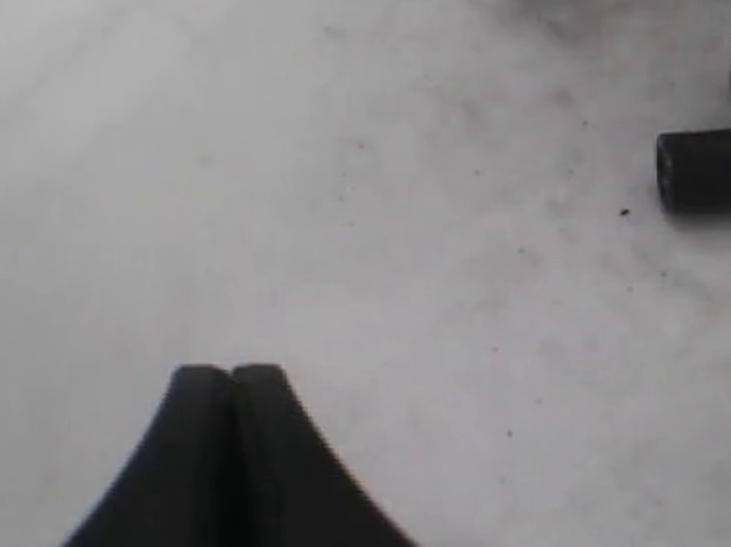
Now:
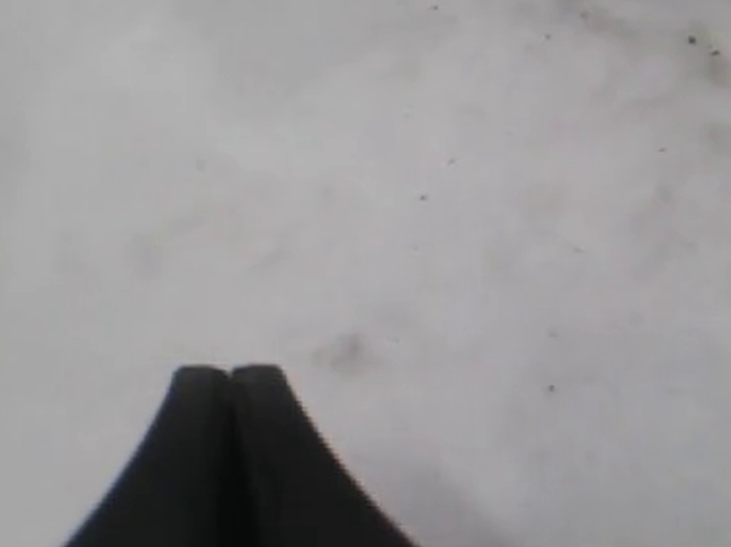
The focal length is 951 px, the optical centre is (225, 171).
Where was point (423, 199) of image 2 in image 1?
[506, 436]
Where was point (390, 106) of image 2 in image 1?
[476, 340]
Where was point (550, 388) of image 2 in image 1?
out of view
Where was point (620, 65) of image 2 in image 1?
[698, 324]
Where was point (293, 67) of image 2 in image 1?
[384, 293]
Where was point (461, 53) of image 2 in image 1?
[544, 296]
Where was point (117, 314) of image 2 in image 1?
hidden
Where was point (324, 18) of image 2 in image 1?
[415, 250]
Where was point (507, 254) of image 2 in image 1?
[588, 500]
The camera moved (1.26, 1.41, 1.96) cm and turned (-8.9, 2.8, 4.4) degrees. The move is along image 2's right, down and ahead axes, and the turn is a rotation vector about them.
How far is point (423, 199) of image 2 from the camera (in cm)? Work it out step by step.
Same point in image 1: (506, 436)
Lens distortion: small
With the camera's turn undone = (506, 436) rotated by (8.9, -2.8, -4.4) degrees = (462, 261)
Parallax in y = 261 − 199 = 62 px
Pixels from centre = 261 − 171 = 90 px
Depth = (focal length × move down − pixels from centre × move ahead) ÷ parallax = (951 × 1.41 − 90 × 1.96) ÷ 62 = (1340.91 − 176.4) ÷ 62 = 1164.51 ÷ 62 = 18.8 cm
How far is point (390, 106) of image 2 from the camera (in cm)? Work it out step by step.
Same point in image 1: (476, 340)
Lens distortion: small
With the camera's turn undone = (476, 340) rotated by (8.9, -2.8, -4.4) degrees = (430, 172)
Parallax in y = 172 − 106 = 66 px
Pixels from centre = 172 − 171 = 1 px
Depth = (focal length × move down − pixels from centre × move ahead) ÷ parallax = (951 × 1.41 − 1 × 1.96) ÷ 66 = (1340.91 − 1.96) ÷ 66 = 1338.95 ÷ 66 = 20.3 cm
